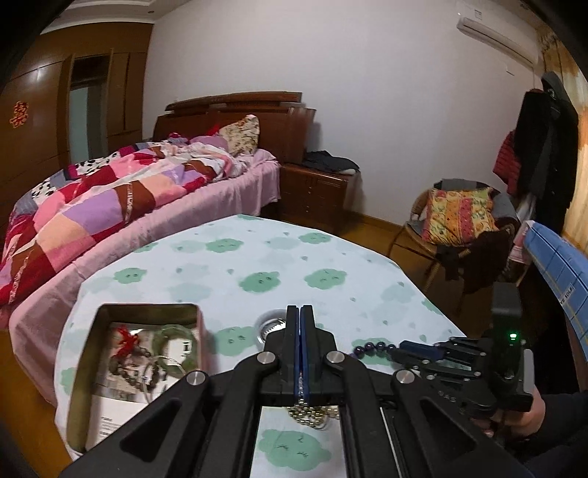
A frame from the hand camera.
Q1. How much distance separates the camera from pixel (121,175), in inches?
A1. Roughly 34.3 inches.

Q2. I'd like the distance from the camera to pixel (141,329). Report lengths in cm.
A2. The camera is 23.7 centimetres from pixel (141,329).

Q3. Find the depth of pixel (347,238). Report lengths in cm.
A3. It's roughly 173.6 centimetres from the lens.

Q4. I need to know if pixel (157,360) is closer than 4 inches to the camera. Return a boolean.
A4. False

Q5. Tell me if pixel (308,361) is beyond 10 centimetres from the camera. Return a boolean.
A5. False

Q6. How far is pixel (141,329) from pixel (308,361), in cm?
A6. ~27.1 centimetres

